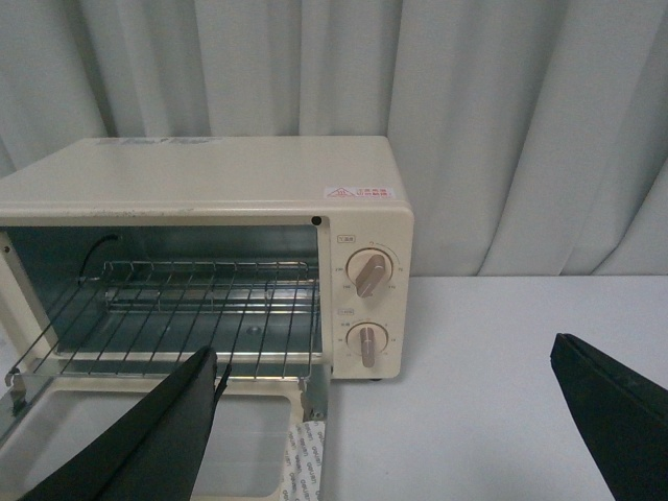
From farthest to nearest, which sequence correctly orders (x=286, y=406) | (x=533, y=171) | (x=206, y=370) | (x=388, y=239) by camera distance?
(x=533, y=171) > (x=286, y=406) > (x=388, y=239) > (x=206, y=370)

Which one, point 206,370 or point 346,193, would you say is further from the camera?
point 346,193

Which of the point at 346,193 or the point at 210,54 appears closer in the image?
the point at 346,193

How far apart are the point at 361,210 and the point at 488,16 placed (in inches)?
10.49

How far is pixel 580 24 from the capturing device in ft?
1.270

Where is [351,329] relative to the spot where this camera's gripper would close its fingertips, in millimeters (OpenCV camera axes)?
(6, 40, 253)

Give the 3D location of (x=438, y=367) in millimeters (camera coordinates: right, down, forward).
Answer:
(109, 117, 433)

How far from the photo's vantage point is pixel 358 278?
0.321 m

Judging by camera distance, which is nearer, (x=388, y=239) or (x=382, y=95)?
(x=388, y=239)

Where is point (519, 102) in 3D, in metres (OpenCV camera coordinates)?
(0.203, -0.168, 0.454)

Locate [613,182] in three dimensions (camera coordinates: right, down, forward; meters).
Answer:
(0.332, -0.088, 0.490)

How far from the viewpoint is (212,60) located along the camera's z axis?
41.9cm

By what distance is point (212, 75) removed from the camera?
0.428 meters

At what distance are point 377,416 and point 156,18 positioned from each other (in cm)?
43.9

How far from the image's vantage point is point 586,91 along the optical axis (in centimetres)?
41.6

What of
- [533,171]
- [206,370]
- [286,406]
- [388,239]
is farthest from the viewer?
[533,171]

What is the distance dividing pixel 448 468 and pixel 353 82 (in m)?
0.379

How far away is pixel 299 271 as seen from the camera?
0.499 metres

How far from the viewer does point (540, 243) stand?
20.89 inches

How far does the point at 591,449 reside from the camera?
0.088m

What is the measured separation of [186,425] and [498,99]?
468 millimetres

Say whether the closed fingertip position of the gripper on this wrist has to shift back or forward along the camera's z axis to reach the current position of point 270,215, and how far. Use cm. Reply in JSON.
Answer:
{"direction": "forward", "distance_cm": 19.9}

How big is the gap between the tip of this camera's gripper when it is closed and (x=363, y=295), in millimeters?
215

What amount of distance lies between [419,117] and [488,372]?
0.920 feet

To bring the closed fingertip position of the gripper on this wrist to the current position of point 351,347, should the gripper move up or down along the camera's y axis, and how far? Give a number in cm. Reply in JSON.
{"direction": "down", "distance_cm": 5.7}

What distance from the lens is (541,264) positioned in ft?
1.820

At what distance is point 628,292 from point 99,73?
69.5 centimetres
